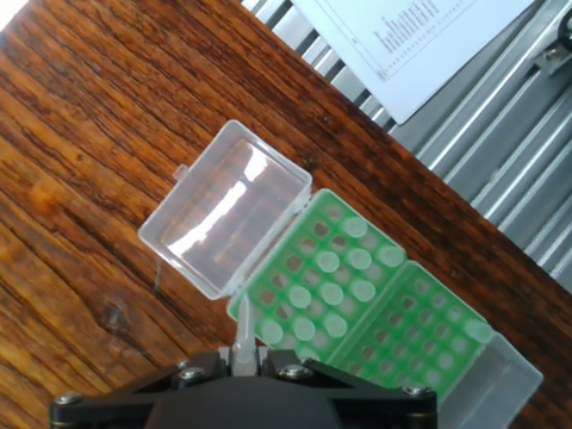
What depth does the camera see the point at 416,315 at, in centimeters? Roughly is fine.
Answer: 43 cm, roughly.
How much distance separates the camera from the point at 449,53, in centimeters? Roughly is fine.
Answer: Around 56 cm.
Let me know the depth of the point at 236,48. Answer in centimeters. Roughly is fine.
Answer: Close to 53 cm.
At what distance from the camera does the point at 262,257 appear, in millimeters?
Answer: Estimated at 420 mm.
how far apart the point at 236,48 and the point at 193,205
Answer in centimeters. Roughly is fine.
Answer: Around 17 cm, point to point.
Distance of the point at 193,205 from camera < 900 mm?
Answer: Yep
